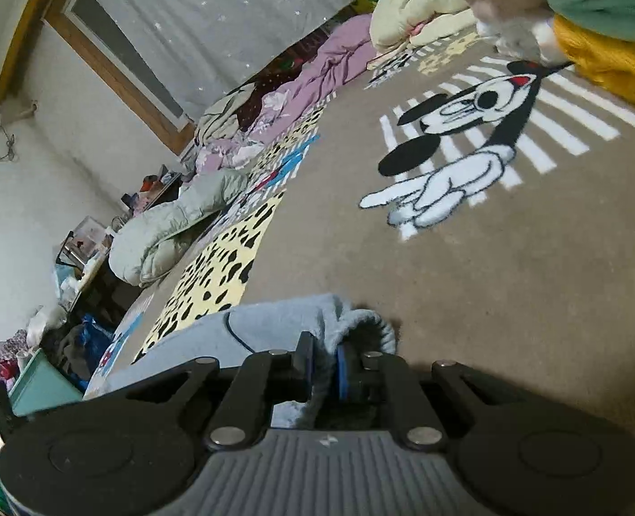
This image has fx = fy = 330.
[request] how far away is the grey curtain at (x=222, y=14) from the camera in this shot
Answer in a sentence.
[reply] I'd estimate 1.233m.
[request] How far into the scene is the spot at pixel (x=115, y=168), counting from the camera? Tell me briefly.
[reply] Somewhere near 1.933m.
[request] How far is the spot at pixel (x=207, y=121) from where the picture was taken? Answer in a sentence.
[reply] The spot at pixel (x=207, y=121) sits about 1.417m away.
[request] I'd like the distance from the camera to the spot at pixel (x=548, y=85). Answer in a sentence.
[reply] I'd say 0.196m.
[request] Does the spot at pixel (x=571, y=275) or the spot at pixel (x=48, y=347) sit farther from the camera? Tell me briefly.
[reply] The spot at pixel (x=48, y=347).
[request] Can you tell if the spot at pixel (x=612, y=223) is more than 0.19m away from the camera? Yes or no?
[reply] no
[request] Range to the spot at pixel (x=238, y=159)? Tell me briefly.
[reply] Roughly 1.254m.
